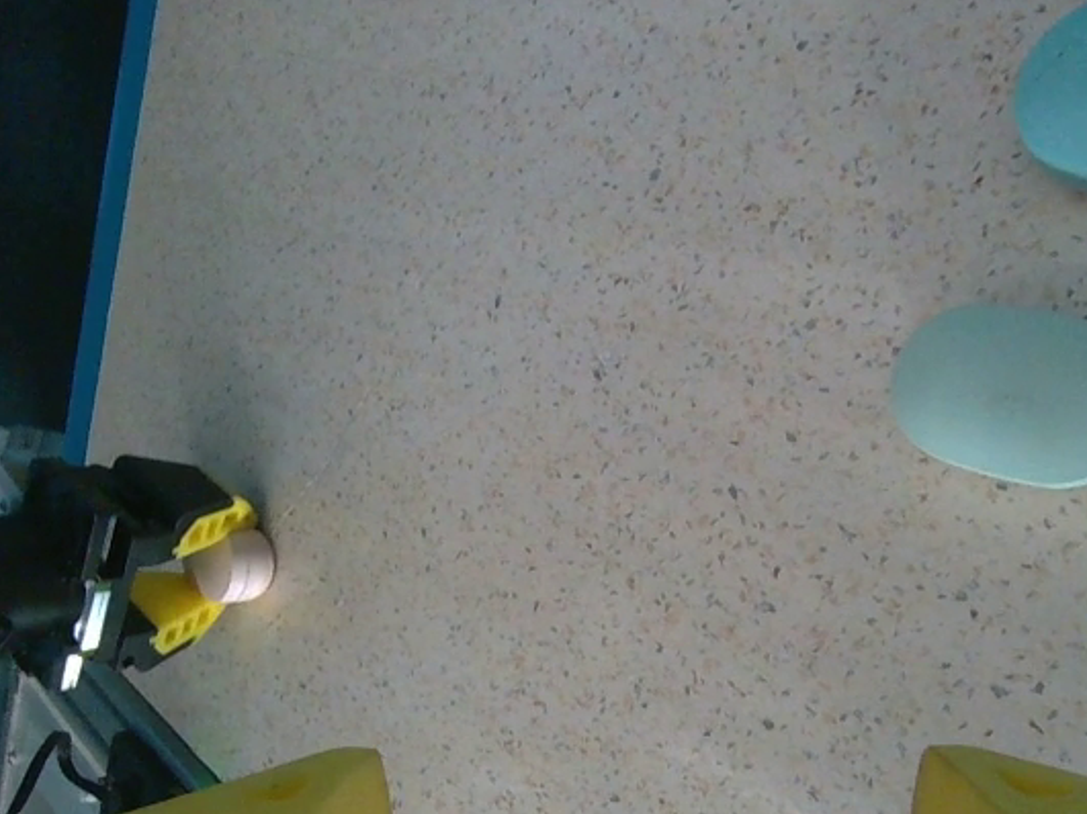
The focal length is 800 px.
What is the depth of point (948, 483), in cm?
22.2
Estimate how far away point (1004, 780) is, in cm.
7.9
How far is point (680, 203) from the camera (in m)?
0.278
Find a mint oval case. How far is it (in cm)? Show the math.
Location: (1022, 393)
Opposite edges: (1009, 480), (1040, 309)
Size in pixels = √((1040 − 1009)² + (480 − 309)²) = 174 px
Physical size ≈ 4.1 cm
Distance from the camera = focal length × physical size / size in pixels = 800 × 4.1 / 174 = 18.9 cm
